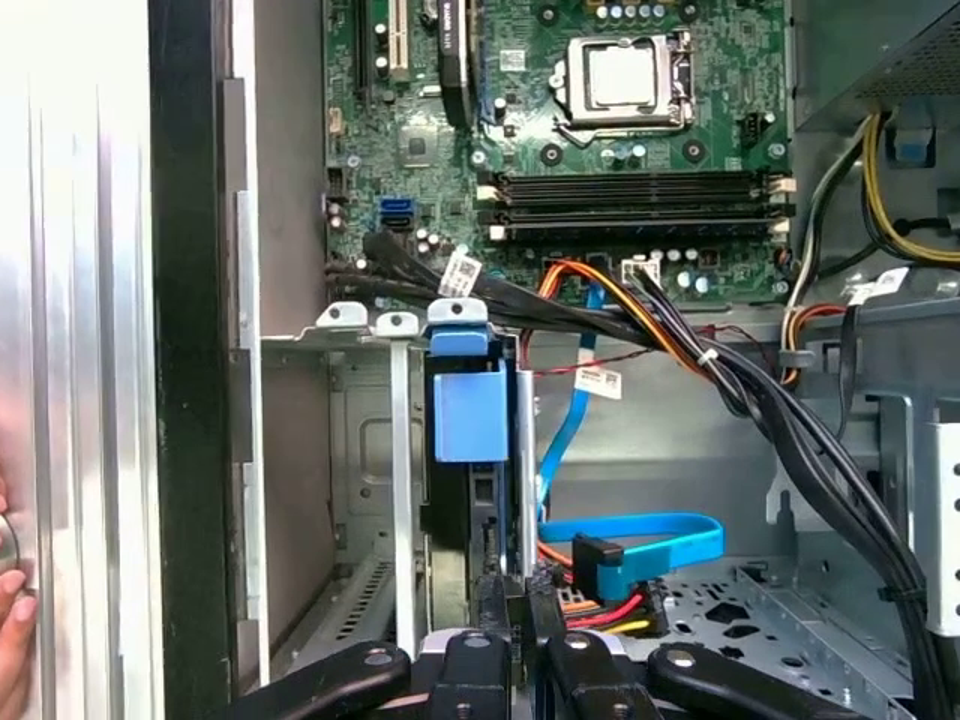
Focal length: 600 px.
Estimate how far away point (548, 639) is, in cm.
11.7
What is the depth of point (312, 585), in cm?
27.2
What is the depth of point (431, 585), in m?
0.18
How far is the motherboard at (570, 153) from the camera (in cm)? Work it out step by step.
Actual size ≈ 24.3 cm
Edge pixels: (327, 153), (788, 153)
Apparent size = 788 - 327 = 461 px
Depth = focal length · actual size / apparent size = 600 · 24.3 / 461 = 31.6 cm
